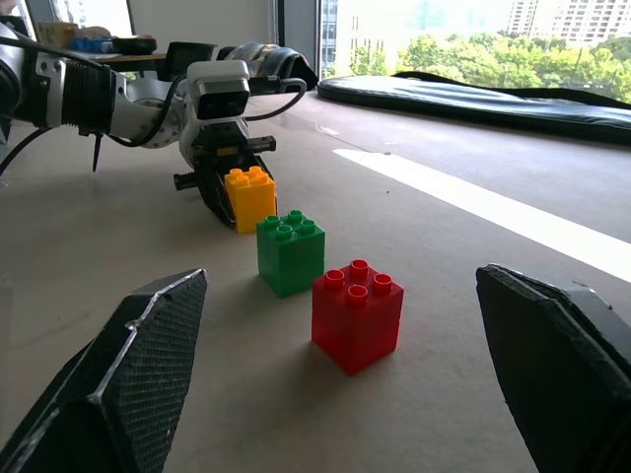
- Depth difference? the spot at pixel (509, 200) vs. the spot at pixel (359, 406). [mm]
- 172 mm
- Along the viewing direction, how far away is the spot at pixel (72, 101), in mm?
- 338 mm
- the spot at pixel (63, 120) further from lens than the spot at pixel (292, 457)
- yes
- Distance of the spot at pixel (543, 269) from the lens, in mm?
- 247 mm
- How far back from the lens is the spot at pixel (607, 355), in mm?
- 61 mm
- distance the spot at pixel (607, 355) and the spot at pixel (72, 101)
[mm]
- 400 mm
